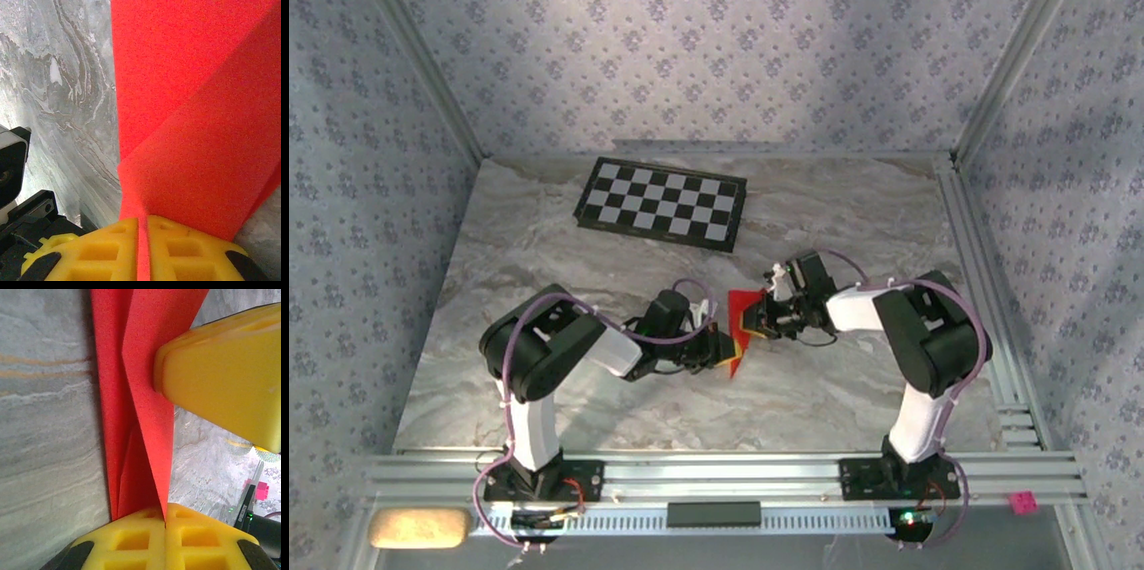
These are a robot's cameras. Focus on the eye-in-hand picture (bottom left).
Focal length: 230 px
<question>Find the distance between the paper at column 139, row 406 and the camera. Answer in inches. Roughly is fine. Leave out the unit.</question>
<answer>3</answer>
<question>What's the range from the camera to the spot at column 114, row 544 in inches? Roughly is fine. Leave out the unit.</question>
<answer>3</answer>
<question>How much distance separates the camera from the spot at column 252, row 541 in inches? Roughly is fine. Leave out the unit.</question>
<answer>2</answer>
